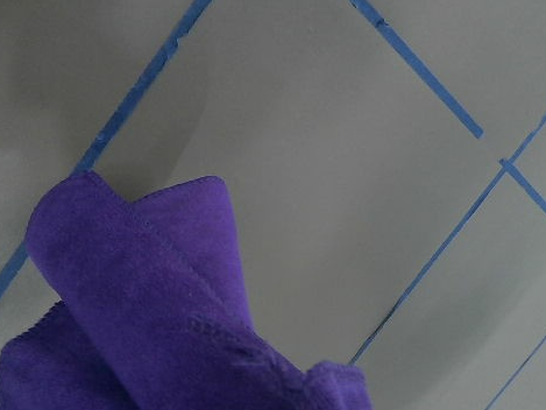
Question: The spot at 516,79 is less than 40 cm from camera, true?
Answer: nope

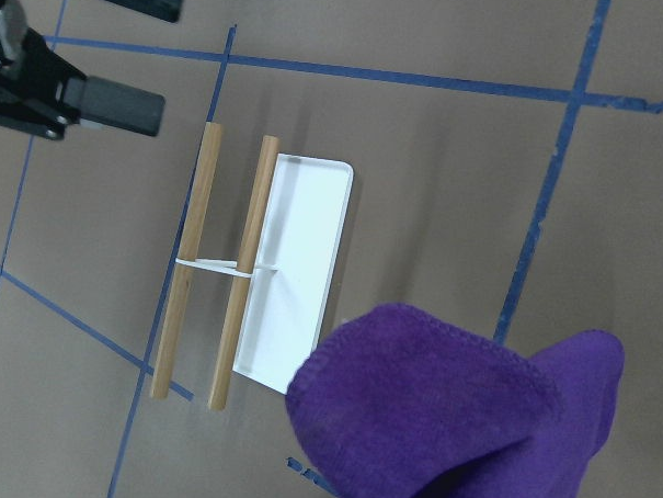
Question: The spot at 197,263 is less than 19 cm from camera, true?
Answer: nope

